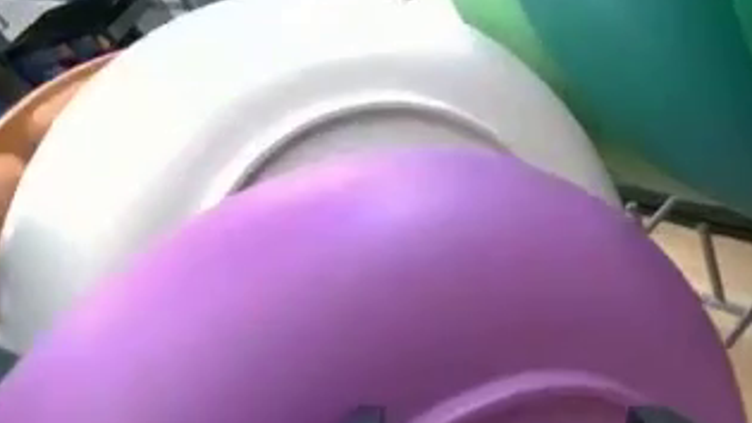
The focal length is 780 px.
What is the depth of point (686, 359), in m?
0.141
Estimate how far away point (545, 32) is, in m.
0.224
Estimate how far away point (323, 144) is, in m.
0.189
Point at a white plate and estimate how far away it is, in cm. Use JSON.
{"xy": [294, 77], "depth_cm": 18.8}
